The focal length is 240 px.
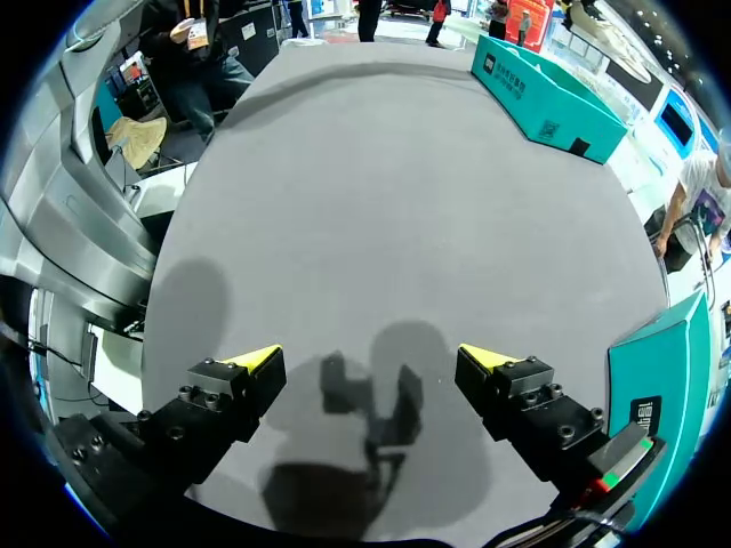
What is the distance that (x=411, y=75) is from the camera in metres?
0.454

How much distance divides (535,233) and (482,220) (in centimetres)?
8.2

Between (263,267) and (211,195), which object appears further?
(211,195)

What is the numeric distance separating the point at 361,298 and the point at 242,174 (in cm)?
25.3

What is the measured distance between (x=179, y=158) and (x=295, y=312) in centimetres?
217.5

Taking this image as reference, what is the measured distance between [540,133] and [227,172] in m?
0.561

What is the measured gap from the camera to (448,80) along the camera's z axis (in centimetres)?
45.4

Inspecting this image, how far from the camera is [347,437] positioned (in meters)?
0.174

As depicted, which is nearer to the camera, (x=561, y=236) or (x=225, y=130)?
(x=561, y=236)

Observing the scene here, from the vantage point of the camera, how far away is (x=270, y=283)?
0.771 feet

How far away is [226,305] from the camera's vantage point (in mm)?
223

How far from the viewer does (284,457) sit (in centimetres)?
16.1

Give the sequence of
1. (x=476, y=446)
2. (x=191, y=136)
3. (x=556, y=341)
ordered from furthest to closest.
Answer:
1. (x=191, y=136)
2. (x=556, y=341)
3. (x=476, y=446)

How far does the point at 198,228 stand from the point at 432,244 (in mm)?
299

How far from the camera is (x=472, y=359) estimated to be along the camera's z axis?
0.288ft

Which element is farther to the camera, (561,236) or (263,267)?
(561,236)

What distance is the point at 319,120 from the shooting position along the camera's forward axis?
1.165 feet

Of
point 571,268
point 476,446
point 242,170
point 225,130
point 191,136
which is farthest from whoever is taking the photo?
point 191,136

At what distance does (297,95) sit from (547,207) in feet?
1.678

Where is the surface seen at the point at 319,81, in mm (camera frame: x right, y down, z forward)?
(-118, -416, 433)

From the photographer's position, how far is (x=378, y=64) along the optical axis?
0.486 metres

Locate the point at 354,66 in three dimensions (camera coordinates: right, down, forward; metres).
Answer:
(-0.042, -0.510, 0.477)

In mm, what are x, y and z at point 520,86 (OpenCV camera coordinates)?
(308, -364, 326)
